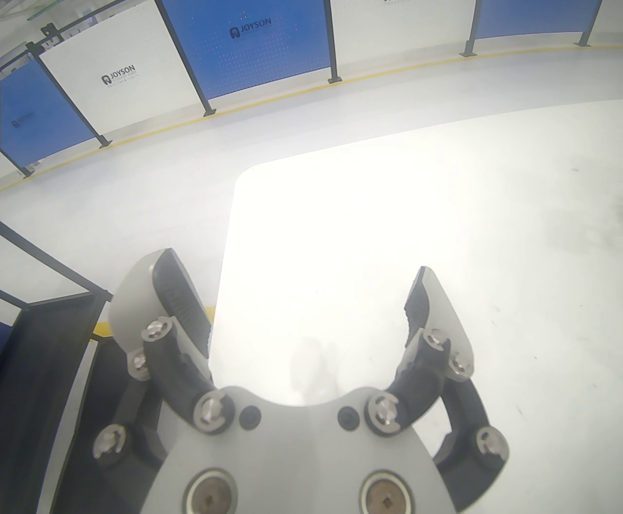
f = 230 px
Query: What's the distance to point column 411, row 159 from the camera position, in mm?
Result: 388 millimeters
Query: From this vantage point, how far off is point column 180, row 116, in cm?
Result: 277.8 centimeters
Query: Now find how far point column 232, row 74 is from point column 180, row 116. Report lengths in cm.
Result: 84.0 centimeters
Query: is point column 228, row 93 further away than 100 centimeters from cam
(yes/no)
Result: Yes
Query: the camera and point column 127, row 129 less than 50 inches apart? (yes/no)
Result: No
